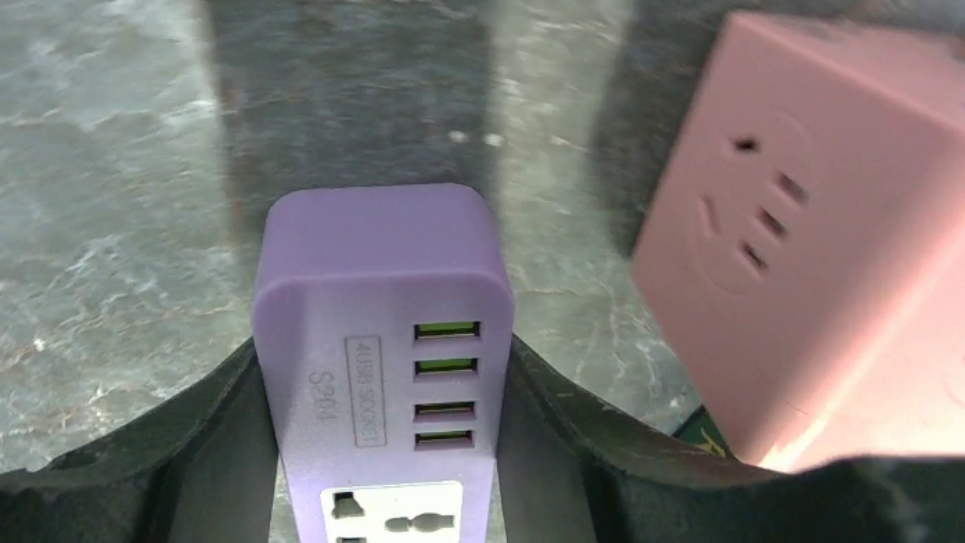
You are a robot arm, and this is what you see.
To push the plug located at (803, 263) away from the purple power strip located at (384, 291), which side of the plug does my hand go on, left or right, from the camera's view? Left
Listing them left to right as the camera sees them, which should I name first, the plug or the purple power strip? The purple power strip
